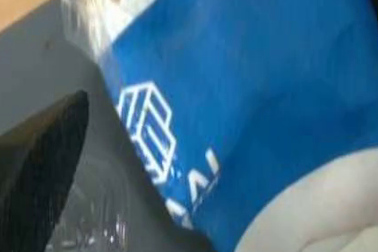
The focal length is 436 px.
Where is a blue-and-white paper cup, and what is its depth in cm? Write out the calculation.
Location: (254, 59)
Opposite edges: (117, 113), (375, 17)
Size in pixels = √((375 − 117)² + (113 − 17)²) = 275 px
True size ≈ 8.8 cm
Depth = focal length × true size ÷ size in pixels = 436 × 8.8 ÷ 275 = 14.0 cm
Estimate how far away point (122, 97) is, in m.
0.151
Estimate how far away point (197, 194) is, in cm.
14.3
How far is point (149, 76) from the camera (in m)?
0.149
